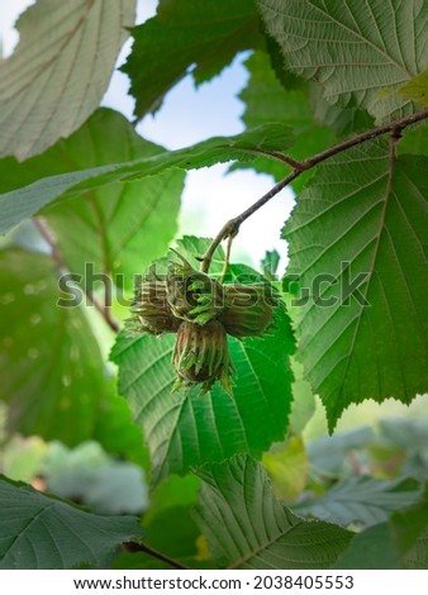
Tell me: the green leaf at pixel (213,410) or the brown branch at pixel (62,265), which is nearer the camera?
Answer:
the green leaf
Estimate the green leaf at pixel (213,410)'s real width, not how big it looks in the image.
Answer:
approx. 2.7 inches
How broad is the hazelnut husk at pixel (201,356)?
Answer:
approx. 0.8 inches
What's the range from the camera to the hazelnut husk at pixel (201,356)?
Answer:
approx. 19.2 inches
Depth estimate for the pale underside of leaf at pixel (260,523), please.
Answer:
approx. 19.9 inches
